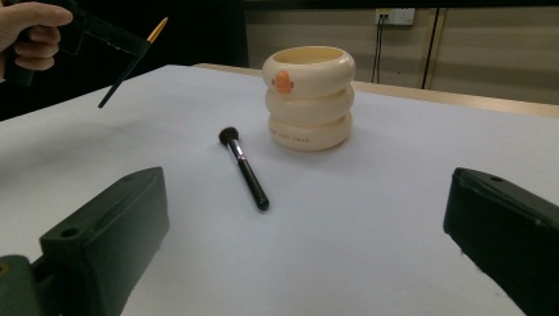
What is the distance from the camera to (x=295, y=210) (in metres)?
0.254

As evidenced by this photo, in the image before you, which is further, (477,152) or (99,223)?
(477,152)

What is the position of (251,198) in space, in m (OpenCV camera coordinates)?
(-0.026, 0.039, 0.272)

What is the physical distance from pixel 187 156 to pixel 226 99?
176 mm

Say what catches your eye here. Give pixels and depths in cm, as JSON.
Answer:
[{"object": "cream ringed holder", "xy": [307, 102], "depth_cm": 29.4}, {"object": "black-handled makeup brush", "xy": [243, 165], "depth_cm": 30.1}]

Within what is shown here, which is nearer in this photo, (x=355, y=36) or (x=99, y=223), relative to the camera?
(x=99, y=223)

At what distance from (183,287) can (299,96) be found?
0.198m

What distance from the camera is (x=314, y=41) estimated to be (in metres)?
1.620

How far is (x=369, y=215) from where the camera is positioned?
0.240 meters

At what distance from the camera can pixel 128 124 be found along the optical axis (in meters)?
0.436

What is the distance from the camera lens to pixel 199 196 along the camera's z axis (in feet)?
0.918

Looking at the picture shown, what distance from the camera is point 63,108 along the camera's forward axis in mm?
523

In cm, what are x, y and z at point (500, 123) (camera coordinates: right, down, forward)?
(27.3, -4.2, 35.0)

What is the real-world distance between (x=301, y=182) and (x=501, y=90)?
145.7 cm

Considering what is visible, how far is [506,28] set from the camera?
1187 millimetres

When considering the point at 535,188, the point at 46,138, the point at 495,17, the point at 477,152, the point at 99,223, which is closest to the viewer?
the point at 99,223

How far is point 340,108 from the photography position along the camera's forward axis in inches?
12.02

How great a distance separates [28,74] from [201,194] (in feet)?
0.834
